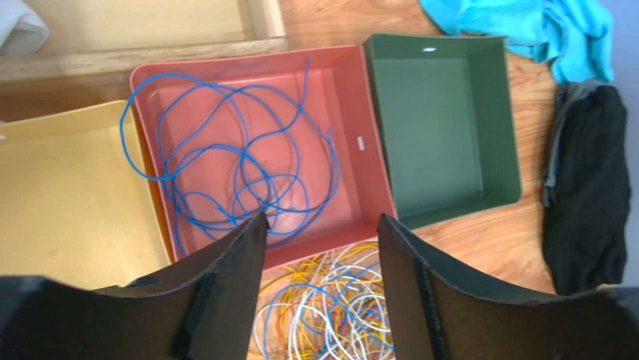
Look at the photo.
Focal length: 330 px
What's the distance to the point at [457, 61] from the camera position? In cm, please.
43 cm

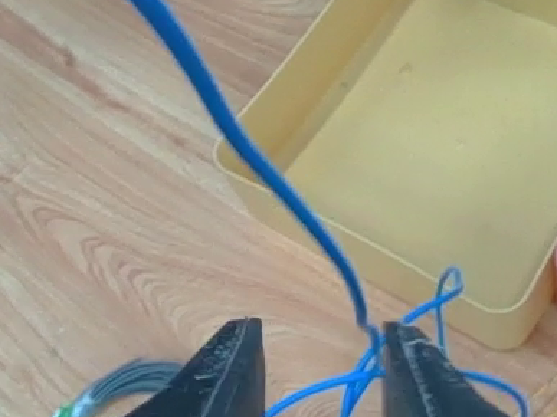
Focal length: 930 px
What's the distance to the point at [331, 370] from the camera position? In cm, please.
48 cm

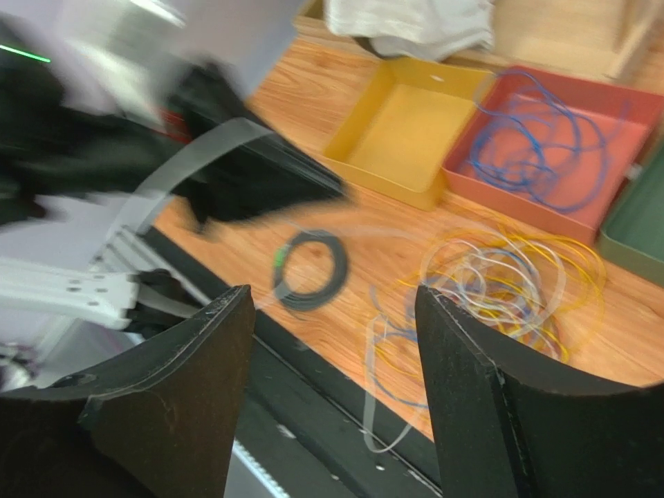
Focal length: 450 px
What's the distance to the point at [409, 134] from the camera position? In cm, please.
68 cm

